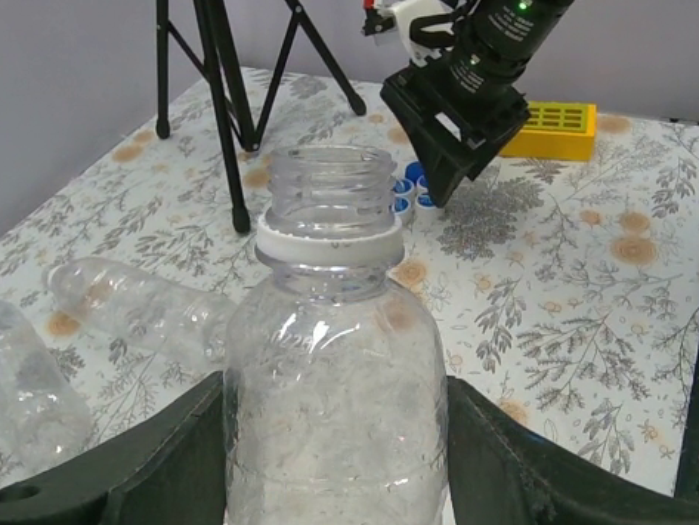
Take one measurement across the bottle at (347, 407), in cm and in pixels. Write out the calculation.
True size ≈ 5.0 cm
Edges: (225, 407), (445, 407)
Apparent size = 445 - 225 = 220 px
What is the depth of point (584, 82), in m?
0.714
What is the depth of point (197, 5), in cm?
52.0
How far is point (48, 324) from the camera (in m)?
0.549
